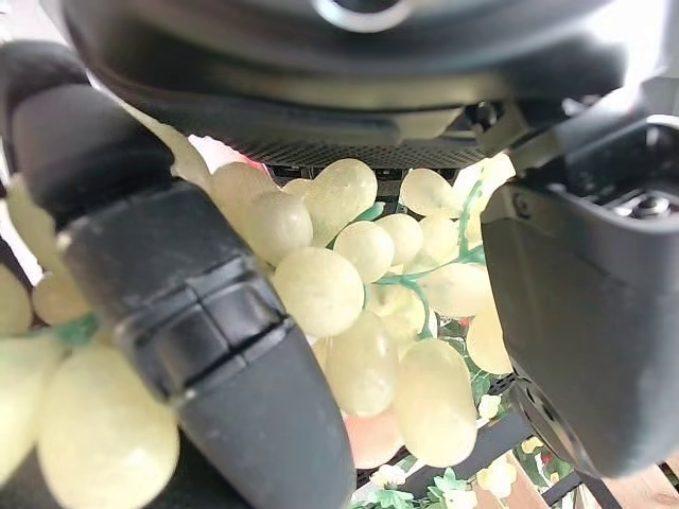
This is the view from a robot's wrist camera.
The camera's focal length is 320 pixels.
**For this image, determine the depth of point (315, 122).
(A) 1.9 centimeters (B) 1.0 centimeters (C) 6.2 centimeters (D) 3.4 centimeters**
C

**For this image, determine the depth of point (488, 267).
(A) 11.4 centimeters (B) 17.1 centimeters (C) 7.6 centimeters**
C

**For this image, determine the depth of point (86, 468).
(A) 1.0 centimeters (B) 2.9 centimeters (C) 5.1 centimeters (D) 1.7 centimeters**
C

